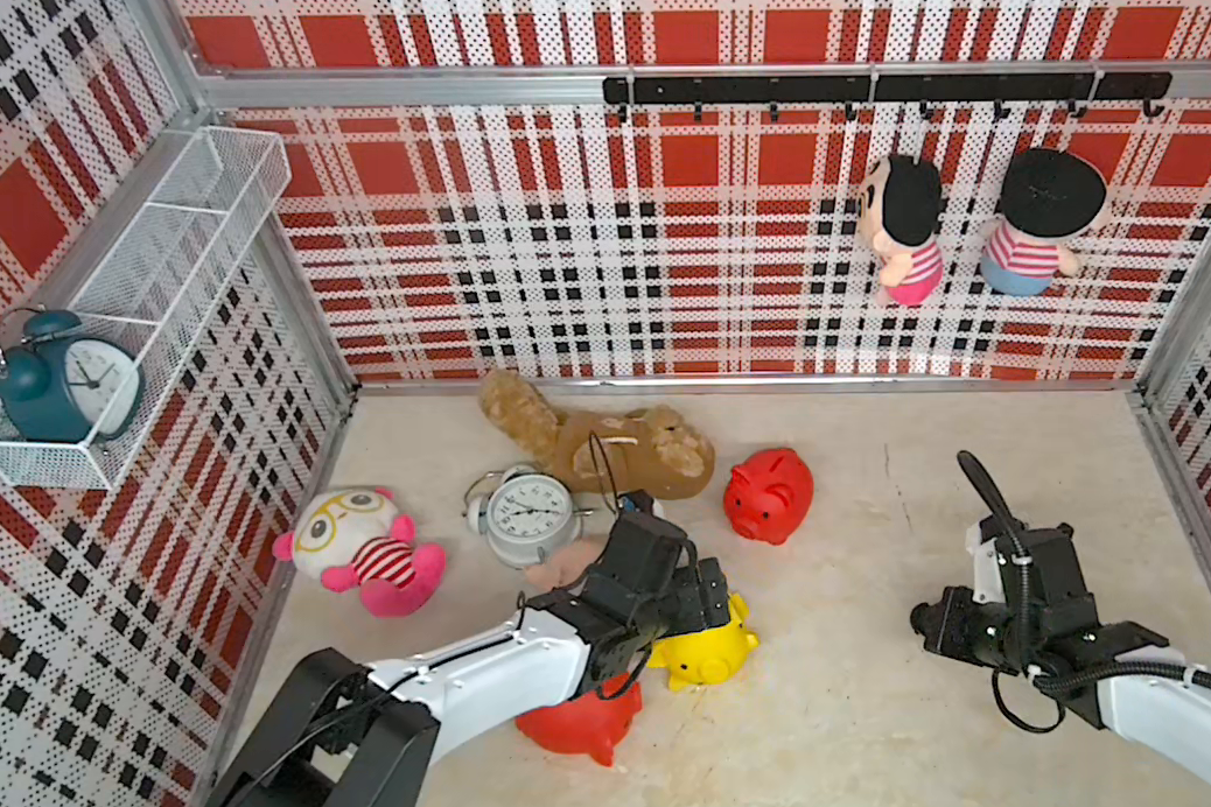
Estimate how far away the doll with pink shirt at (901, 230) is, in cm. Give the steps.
Edges: (898, 156), (904, 305)
Real size ≈ 16.9 cm
Size in pixels = √((904 − 898)² + (305 − 156)²) = 149 px
Focal length ≈ 850 px
Distance from the camera = focal length × real size ÷ size in pixels = 850 × 16.9 ÷ 149 = 96.4 cm
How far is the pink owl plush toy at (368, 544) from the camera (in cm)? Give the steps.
Edges: (340, 593), (397, 495)
Real size ≈ 13.8 cm
Size in pixels = √((397 − 340)² + (593 − 495)²) = 113 px
Distance from the camera = focal length × real size ÷ size in pixels = 850 × 13.8 ÷ 113 = 103.8 cm
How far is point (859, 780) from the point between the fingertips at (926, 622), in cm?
17.8
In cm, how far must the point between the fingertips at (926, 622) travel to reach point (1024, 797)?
19.6
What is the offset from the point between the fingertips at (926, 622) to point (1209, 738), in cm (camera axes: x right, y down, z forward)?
8.5, 0.6, -37.3
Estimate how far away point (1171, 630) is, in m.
0.988
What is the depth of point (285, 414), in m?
1.139
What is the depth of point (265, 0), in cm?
86.0
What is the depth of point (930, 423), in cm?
122.3
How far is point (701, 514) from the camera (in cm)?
108.7
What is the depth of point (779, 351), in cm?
127.4
